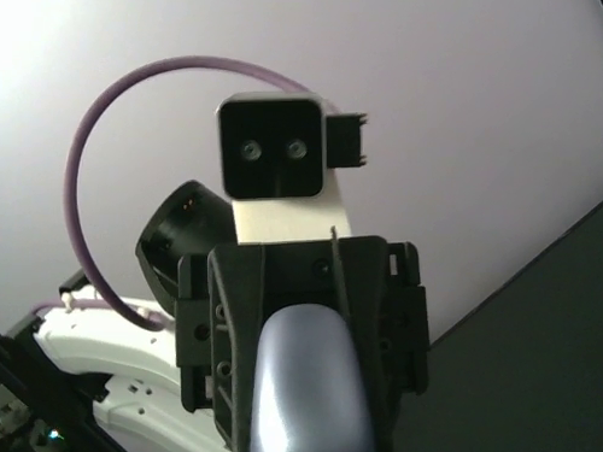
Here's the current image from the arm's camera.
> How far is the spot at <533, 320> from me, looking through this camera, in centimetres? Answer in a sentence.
The distance from the camera to the spot at <533, 320> is 67.0 cm.
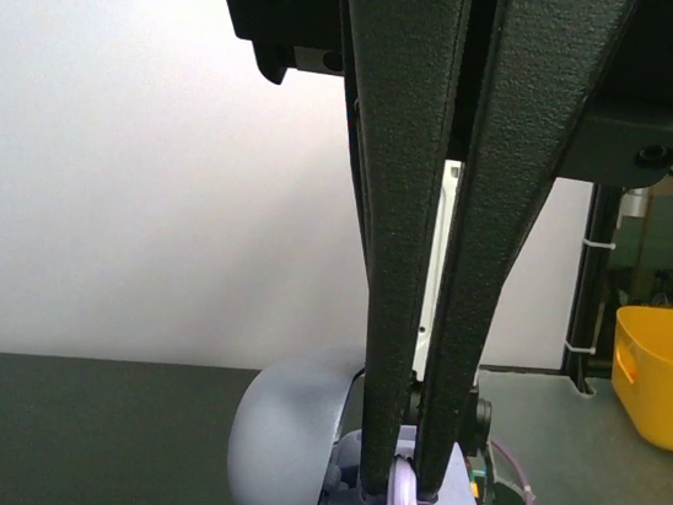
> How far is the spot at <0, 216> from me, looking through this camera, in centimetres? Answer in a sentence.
The distance from the camera to the spot at <0, 216> is 79.9 cm.
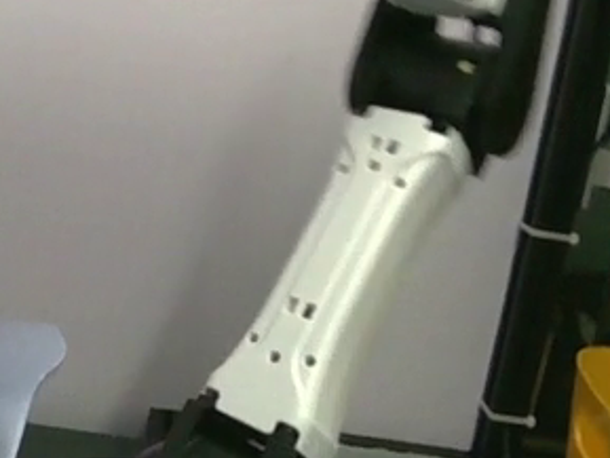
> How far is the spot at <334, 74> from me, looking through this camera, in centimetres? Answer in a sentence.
The distance from the camera to the spot at <334, 74> is 76.1 cm.
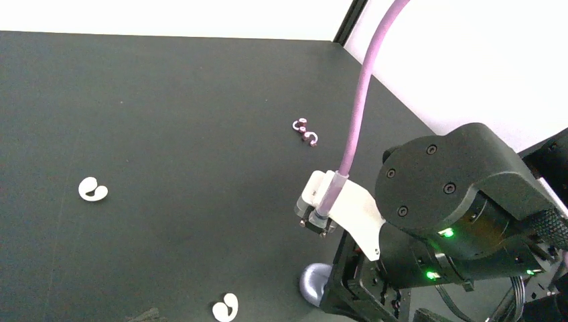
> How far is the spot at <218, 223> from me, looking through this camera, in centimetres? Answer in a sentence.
The distance from the camera to the spot at <218, 223> is 36.1 cm.
